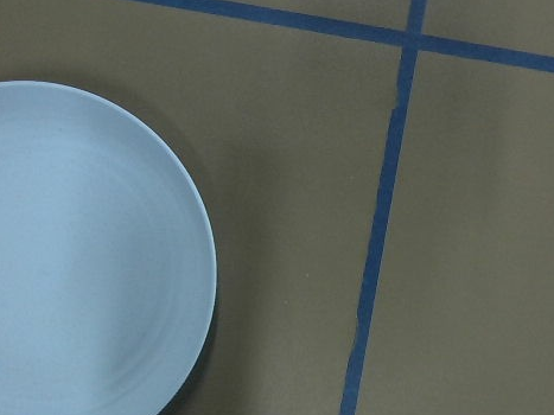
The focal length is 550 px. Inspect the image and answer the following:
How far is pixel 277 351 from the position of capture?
1.159 ft

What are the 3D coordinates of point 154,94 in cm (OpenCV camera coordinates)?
(-7.8, -7.3, 36.2)

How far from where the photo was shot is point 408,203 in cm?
35.0

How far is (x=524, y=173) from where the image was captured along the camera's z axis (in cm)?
34.5

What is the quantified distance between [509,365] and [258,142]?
0.22 meters

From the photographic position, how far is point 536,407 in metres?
0.34

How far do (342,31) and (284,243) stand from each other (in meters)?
0.14

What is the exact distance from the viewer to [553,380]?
1.116 feet

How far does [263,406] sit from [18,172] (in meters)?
0.21

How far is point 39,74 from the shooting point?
14.44 inches

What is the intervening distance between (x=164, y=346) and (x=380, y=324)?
13.7 cm

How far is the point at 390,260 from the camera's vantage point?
1.146 ft

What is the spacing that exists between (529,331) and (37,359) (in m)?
0.32

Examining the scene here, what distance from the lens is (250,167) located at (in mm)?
357

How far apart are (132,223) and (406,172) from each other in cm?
17.8

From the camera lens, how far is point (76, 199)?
1.177ft

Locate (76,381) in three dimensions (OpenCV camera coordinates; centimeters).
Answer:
(-12.6, 11.0, 35.5)

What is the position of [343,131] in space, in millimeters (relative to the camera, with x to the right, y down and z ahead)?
(43, -49, 354)
